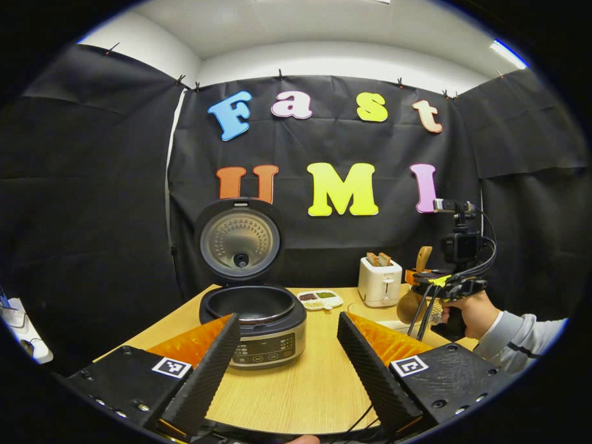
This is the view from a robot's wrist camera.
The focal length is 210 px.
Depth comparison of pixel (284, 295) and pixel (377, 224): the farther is pixel (377, 224).
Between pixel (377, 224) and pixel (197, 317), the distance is 84.7cm.
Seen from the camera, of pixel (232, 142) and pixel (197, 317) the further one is pixel (232, 142).
